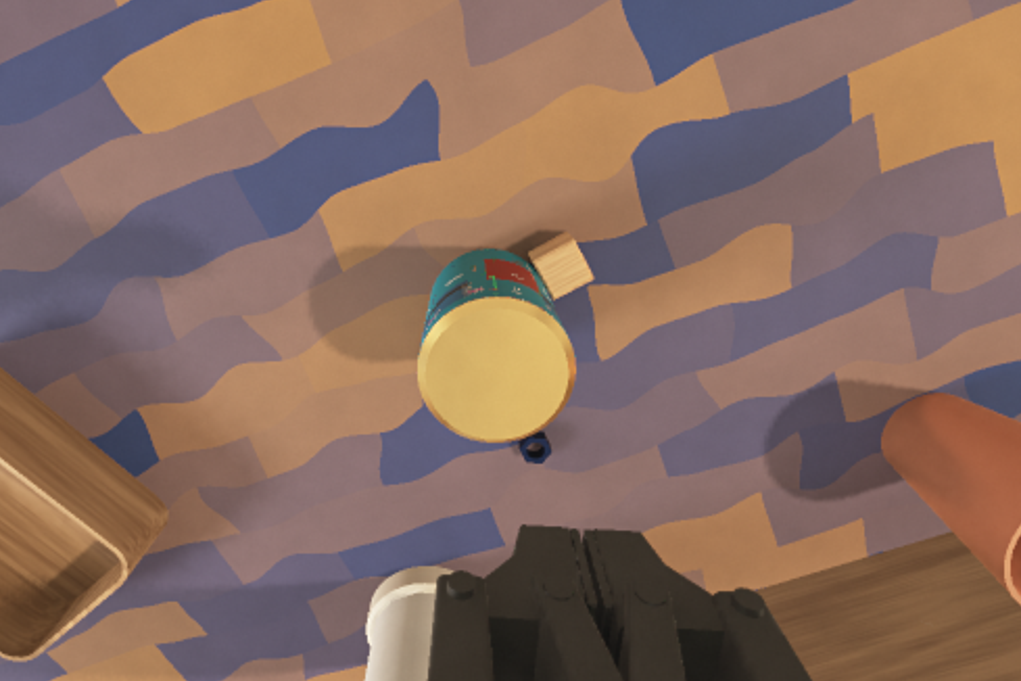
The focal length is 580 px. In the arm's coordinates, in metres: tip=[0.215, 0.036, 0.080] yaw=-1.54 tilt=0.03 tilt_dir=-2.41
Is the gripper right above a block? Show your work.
Block: at (560, 266)
Spot straight below the gripper: (513, 312)
Gap right in the image ~ 0.034 m
Gap up in the image ~ 0.002 m
Image right, in the arm's axes = (cos(yaw), sin(yaw)) = (cos(-1.54), sin(-1.54)) = (0.031, -1.000)
Image up, in the arm's axes = (-sin(yaw), cos(yaw)) = (1.000, 0.031)
Move = gap right * image right + gap up * image up = 0.034 * (0.031, -1.000) + 0.002 * (1.000, 0.031) = (0.003, -0.034) m
Goal = tip + move = (0.215, 0.036) + (0.003, -0.034) = (0.218, 0.002) m
Length of the move = sqrt(0.003**2 + (-0.034)**2) = 0.034 m
Lined up (within 0.02 m)? 0.034 >= 0.02, so no
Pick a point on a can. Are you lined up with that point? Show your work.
Can: at (493, 349)
Spot straight below the gripper: (513, 312)
Gap right in the image ~ -0.008 m
Gap up in the image ~ -0.018 m
Image right, in the arm's axes = (cos(yaw), sin(yaw)) = (cos(-1.54), sin(-1.54)) = (0.031, -1.000)
Image up, in the arm's axes = (-sin(yaw), cos(yaw)) = (1.000, 0.031)
Move = gap right * image right + gap up * image up = -0.008 * (0.031, -1.000) + (-0.018) * (1.000, 0.031) = (-0.018, 0.007) m
Goal = tip + move = (0.215, 0.036) + (-0.018, 0.007) = (0.197, 0.043) m
Length of the move = sqrt((-0.018)**2 + 0.007**2) = 0.019 m
Lined up (within 0.02 m)? 0.019 < 0.02, so yes
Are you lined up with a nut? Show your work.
Nut: at (537, 454)
Spot straight below the gripper: (513, 312)
Gap right in the image ~ 0.035 m
Gap up in the image ~ -0.136 m
Image right, in the arm's axes = (cos(yaw), sin(yaw)) = (cos(-1.54), sin(-1.54)) = (0.031, -1.000)
Image up, in the arm's axes = (-sin(yaw), cos(yaw)) = (1.000, 0.031)
Move = gap right * image right + gap up * image up = 0.035 * (0.031, -1.000) + (-0.136) * (1.000, 0.031) = (-0.135, -0.039) m
Goal = tip + move = (0.215, 0.036) + (-0.135, -0.039) = (0.080, -0.003) m
Length of the move = sqrt((-0.135)**2 + (-0.039)**2) = 0.141 m
Lined up (within 0.02 m)? 0.141 >= 0.02, so no
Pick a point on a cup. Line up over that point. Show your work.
Cup: at (1003, 494)
Spot straight below the gripper: (513, 312)
Gap right in the image ~ 0.262 m
Gap up in the image ~ -0.091 m
Image right, in the arm's axes = (cos(yaw), sin(yaw)) = (cos(-1.54), sin(-1.54)) = (0.031, -1.000)
Image up, in the arm's axes = (-sin(yaw), cos(yaw)) = (1.000, 0.031)
Move = gap right * image right + gap up * image up = 0.262 * (0.031, -1.000) + (-0.091) * (1.000, 0.031) = (-0.083, -0.265) m
Goal = tip + move = (0.215, 0.036) + (-0.083, -0.265) = (0.132, -0.229) m
Length of the move = sqrt((-0.083)**2 + (-0.265)**2) = 0.278 m
Lined up before the move (within 0.02 m)? 0.278 >= 0.02, so no
